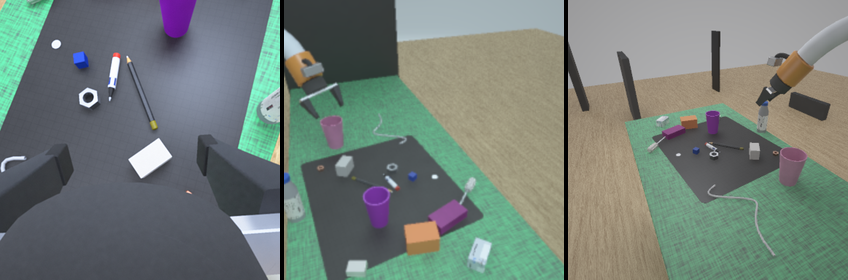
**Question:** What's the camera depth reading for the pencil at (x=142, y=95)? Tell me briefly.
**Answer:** The depth of the pencil at (x=142, y=95) is 34.2 cm.

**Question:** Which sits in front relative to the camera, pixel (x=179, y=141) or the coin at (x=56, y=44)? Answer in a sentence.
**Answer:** Measured from the camera, the closer of pixel (x=179, y=141) and the coin at (x=56, y=44) is pixel (x=179, y=141).

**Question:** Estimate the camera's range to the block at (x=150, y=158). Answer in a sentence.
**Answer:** The photo places the block at (x=150, y=158) at a depth of 29.1 cm.

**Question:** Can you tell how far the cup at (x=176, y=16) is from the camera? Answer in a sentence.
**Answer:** The estimated depth of the cup at (x=176, y=16) from the camera is 30.5 cm.

